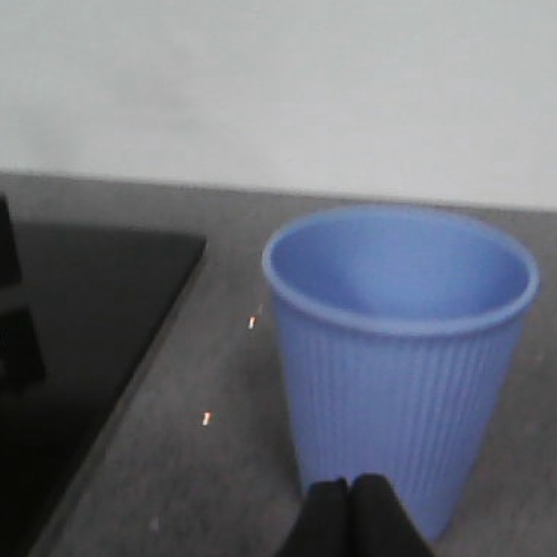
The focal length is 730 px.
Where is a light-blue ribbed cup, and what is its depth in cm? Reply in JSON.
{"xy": [402, 302], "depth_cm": 26.1}
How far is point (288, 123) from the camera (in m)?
0.510
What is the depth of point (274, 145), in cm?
51.9
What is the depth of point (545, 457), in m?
0.312
